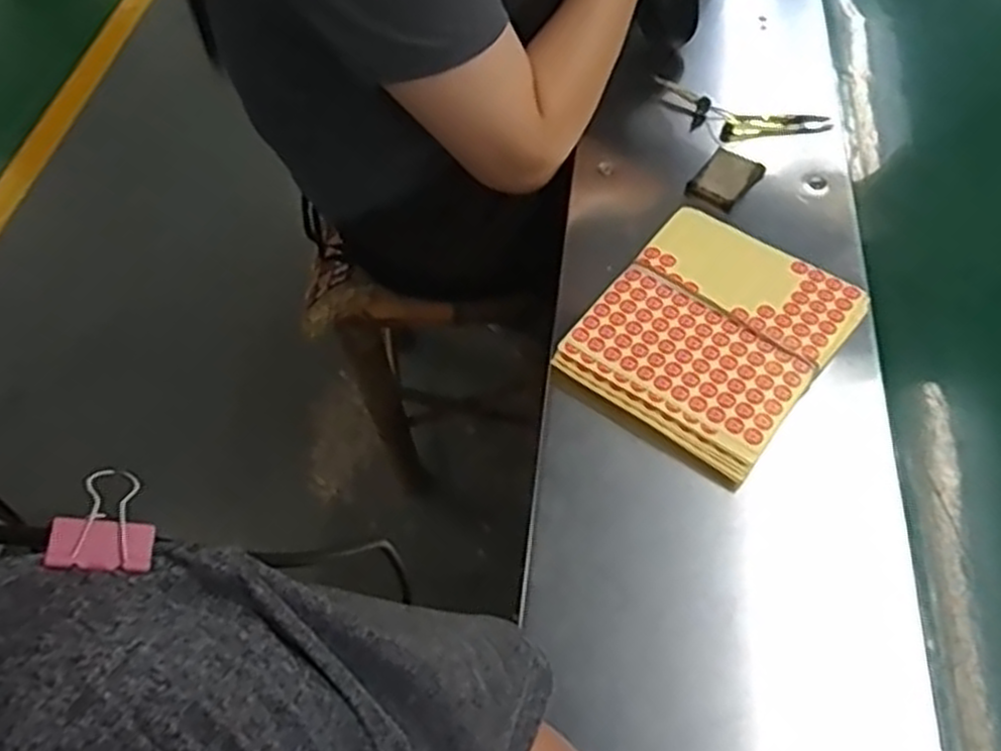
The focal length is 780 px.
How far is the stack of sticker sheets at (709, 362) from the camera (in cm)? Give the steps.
Opposite edges: (621, 274), (802, 397)
Real size across the line of sight: about 16.4 cm
Size in pixels = sqrt((802 - 621)^2 + (397 - 274)^2) = 219 px
Distance from the camera = focal length * real size / size in pixels = 780 * 16.4 / 219 = 58.4 cm
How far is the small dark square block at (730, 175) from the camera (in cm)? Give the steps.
Opposite edges: (685, 192), (765, 167)
Real size across the line of sight: about 7.3 cm
Size in pixels = sqrt((765 - 685)^2 + (192 - 167)^2) = 84 px
Distance from the camera = focal length * real size / size in pixels = 780 * 7.3 / 84 = 67.8 cm
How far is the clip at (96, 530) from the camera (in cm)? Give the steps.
Opposite edges: (50, 528), (155, 529)
Real size across the line of sight: about 3.0 cm
Size in pixels = sqrt((155 - 50)^2 + (529 - 528)^2) = 105 px
Distance from the camera = focal length * real size / size in pixels = 780 * 3.0 / 105 = 22.3 cm
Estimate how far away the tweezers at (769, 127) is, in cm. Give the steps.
Opposite edges: (719, 131), (830, 118)
Real size across the line of sight: about 10.3 cm
Size in pixels = sqrt((830 - 719)^2 + (131 - 118)^2) = 112 px
Distance from the camera = focal length * real size / size in pixels = 780 * 10.3 / 112 = 71.7 cm
